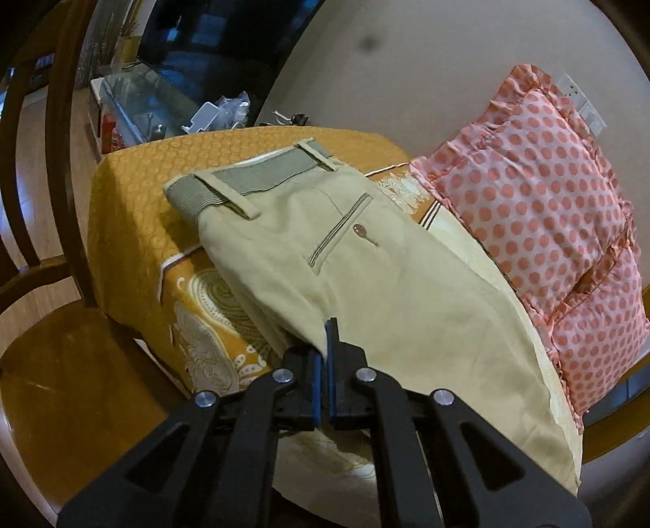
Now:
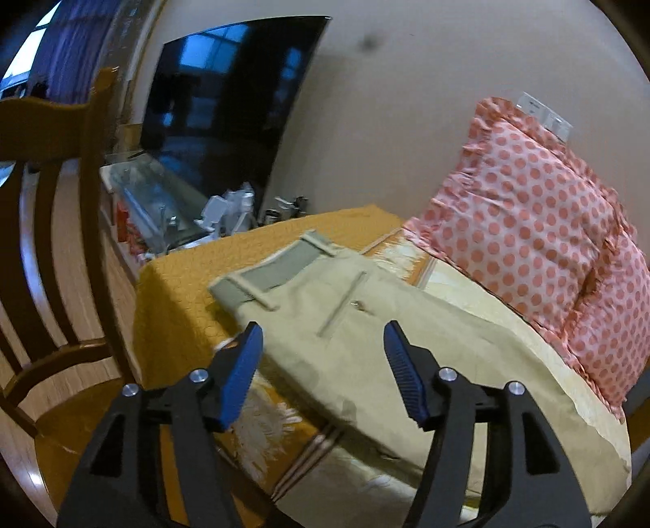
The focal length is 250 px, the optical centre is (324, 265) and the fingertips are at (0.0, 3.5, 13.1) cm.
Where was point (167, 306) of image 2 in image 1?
[119, 212]
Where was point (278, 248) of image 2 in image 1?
[265, 151]
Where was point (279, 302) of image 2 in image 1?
[259, 209]
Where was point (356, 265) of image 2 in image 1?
[359, 185]
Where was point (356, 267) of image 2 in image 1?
[359, 187]
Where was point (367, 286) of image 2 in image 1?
[372, 212]
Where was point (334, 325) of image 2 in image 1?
[329, 250]
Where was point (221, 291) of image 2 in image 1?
[181, 190]
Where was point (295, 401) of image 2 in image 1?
[263, 350]
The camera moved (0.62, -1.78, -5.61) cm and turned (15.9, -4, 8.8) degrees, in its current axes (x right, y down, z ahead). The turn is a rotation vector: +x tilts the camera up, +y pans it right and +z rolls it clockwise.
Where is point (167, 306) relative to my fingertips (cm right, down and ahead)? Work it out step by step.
Match in image 1: (119, 212)
Lens distortion: too large to triangulate
Depth: about 20.2 cm
Right of the camera: about -15.0 cm
Down from the camera: about 3.9 cm
From the fingertips = (right, down, depth) - fingertips = (-15.0, 3.9, 20.2) - (0.0, 3.5, 13.1) = (-15.0, 0.4, 7.1) cm
Is that point where the fingertips would close? no
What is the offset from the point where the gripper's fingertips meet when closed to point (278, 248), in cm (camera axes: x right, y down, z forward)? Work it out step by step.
Match in image 1: (265, 151)
Lens distortion: too large to triangulate
Depth: about 31.6 cm
Right of the camera = (x - centre x) * depth / focal length = (278 - 324) * 31.6 / 250 = -5.8 cm
Down from the camera = (y - centre y) * depth / focal length = (248 - 265) * 31.6 / 250 = -2.1 cm
From the fingertips = (right, down, depth) - fingertips = (-5.8, -2.1, 31.6) - (0.0, 3.5, 13.1) = (-5.8, -5.6, 18.5) cm
Is that point where the fingertips would close? no
